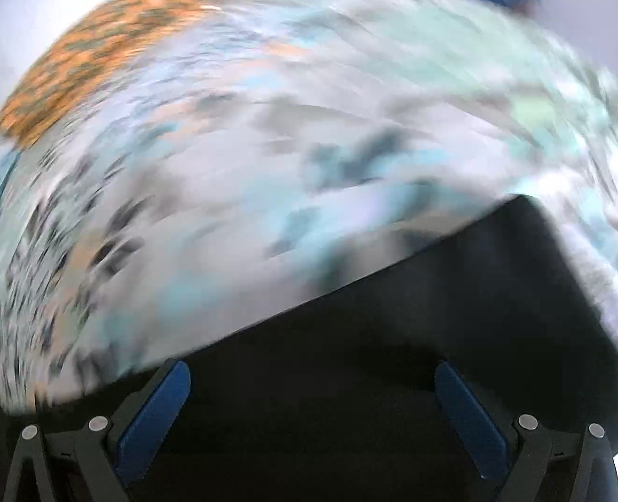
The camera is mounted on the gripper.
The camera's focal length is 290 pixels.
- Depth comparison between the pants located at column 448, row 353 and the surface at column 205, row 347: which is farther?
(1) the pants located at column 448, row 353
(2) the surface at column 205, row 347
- 2
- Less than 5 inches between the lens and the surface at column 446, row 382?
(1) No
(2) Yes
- 2
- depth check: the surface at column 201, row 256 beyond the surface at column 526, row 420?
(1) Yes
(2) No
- 1
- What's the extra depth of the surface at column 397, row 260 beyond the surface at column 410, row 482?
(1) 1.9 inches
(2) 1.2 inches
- 1
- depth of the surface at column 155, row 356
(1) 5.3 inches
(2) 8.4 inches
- 1
